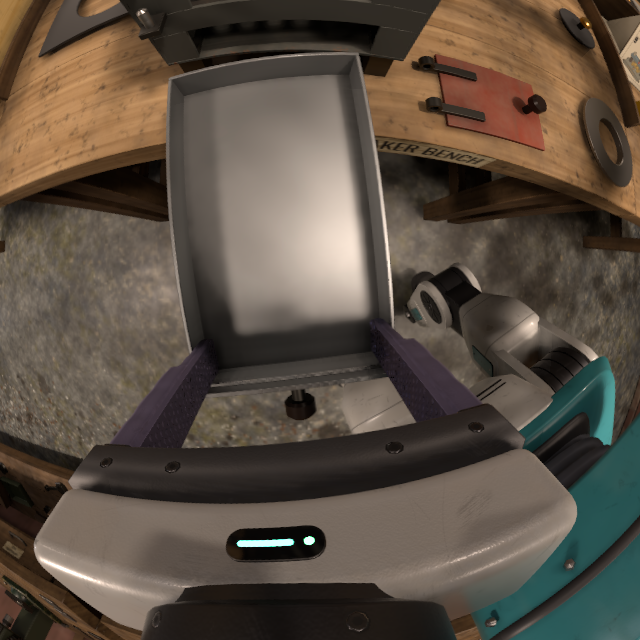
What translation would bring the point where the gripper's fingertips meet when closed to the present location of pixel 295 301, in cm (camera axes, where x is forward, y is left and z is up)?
(0.0, -0.2, 3.1)

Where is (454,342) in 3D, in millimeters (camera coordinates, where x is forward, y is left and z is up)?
(1119, -549, -92)

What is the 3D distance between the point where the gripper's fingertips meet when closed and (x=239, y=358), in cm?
4.2

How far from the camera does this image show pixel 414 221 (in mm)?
1004

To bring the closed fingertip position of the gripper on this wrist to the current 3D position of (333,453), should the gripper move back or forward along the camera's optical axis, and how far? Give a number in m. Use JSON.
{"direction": "back", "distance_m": 0.138}

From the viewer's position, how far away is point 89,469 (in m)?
0.06

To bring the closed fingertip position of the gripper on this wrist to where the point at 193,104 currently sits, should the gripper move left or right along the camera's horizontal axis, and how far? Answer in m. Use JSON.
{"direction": "left", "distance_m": 0.078}

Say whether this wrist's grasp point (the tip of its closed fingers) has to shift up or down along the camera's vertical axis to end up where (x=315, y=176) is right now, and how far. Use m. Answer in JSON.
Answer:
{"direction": "up", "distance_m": 0.118}

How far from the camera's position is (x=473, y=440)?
0.212 feet

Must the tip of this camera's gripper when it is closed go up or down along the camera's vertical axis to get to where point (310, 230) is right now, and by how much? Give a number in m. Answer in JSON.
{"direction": "up", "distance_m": 0.079}

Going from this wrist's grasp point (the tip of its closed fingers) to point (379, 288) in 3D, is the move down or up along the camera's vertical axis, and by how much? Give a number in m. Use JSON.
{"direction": "up", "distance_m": 0.040}

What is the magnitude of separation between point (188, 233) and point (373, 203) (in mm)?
130

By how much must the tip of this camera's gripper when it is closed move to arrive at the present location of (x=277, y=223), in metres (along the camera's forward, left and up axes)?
(-0.011, 0.010, 0.084)

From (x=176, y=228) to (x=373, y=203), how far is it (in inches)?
5.13

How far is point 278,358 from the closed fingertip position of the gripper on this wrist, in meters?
0.02

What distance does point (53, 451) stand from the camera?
44.54 inches

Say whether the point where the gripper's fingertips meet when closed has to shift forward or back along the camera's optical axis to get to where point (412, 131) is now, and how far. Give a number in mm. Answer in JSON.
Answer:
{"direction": "forward", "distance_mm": 20}

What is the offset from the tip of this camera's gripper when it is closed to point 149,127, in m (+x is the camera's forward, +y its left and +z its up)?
(0.001, 0.144, 0.202)

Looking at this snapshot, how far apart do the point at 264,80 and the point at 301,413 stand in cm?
24.9

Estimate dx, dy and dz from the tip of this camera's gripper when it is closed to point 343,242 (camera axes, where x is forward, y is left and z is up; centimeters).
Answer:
(-0.6, -3.6, 7.2)
